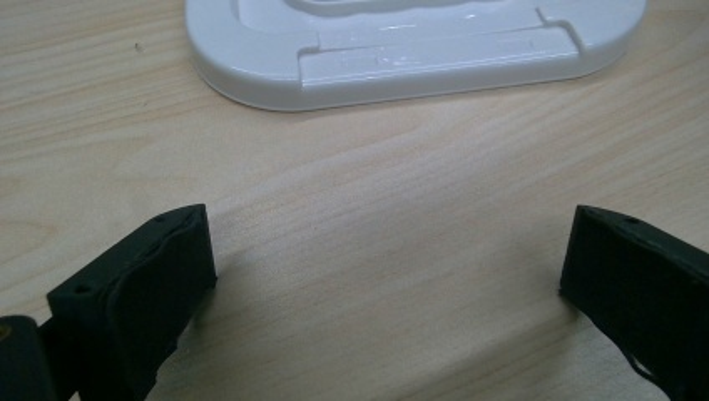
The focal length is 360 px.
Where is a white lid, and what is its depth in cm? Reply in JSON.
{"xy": [402, 50], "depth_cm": 12.0}
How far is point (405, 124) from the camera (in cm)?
11.9
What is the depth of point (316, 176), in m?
0.111
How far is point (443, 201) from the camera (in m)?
0.107
